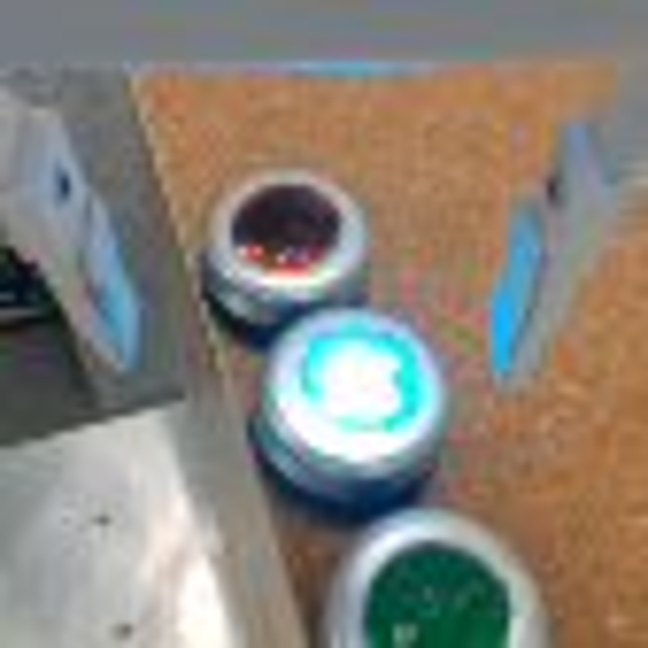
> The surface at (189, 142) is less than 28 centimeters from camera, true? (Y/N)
N
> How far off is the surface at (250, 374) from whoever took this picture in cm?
32.0 centimeters
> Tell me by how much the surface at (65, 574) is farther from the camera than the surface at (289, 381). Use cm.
42.3 centimeters
